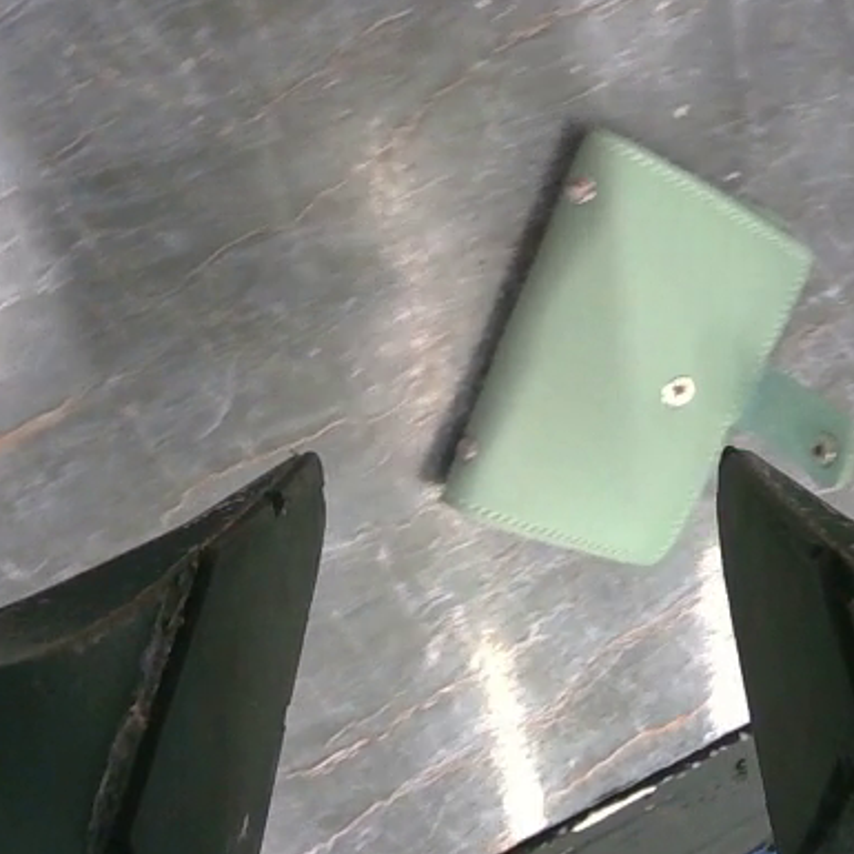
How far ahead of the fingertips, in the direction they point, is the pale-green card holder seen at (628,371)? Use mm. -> ~68 millimetres
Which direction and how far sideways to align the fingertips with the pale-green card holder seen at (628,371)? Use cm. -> 2.9 centimetres right
